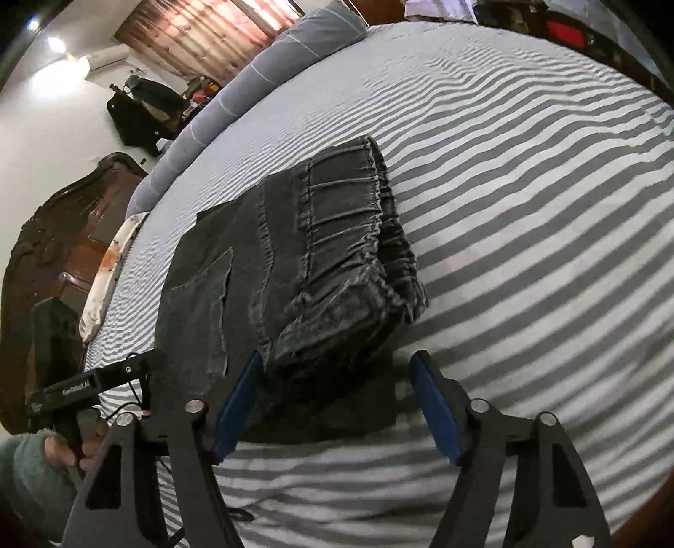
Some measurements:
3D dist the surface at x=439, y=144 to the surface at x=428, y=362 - 6.1 inches
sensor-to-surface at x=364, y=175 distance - 5.2 inches
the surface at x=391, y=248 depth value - 4.5 inches
